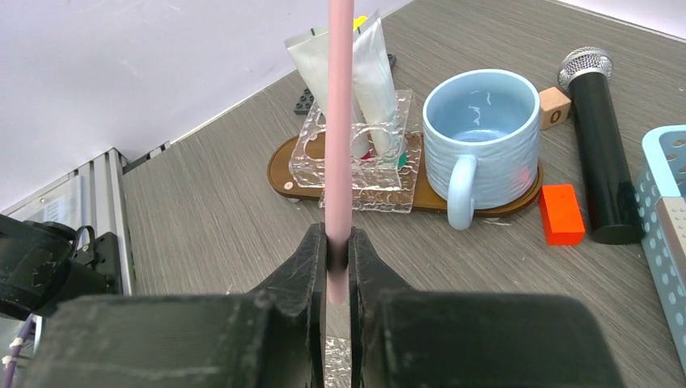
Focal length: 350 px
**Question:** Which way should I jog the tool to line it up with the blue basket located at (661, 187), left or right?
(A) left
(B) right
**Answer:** (B) right

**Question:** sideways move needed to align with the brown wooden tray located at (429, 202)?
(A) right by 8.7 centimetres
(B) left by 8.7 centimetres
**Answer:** (A) right by 8.7 centimetres

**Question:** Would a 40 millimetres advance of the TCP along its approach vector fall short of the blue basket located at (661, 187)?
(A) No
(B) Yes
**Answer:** (B) Yes

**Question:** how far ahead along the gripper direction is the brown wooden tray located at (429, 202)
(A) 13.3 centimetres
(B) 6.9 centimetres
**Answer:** (A) 13.3 centimetres

